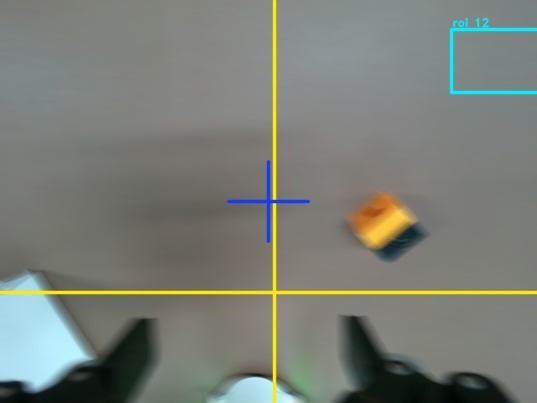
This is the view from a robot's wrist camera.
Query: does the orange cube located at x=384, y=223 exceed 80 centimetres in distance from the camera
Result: no
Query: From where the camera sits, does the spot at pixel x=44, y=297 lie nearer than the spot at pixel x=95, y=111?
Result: no
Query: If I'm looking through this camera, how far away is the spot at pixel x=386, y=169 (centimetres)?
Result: ~52.2 centimetres
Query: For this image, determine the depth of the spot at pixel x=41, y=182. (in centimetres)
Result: ~54.3 centimetres
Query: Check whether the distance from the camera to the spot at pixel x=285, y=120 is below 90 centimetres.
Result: yes
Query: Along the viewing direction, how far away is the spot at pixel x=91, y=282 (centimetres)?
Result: ~60.5 centimetres
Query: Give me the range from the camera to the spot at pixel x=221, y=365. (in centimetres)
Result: ~66.6 centimetres
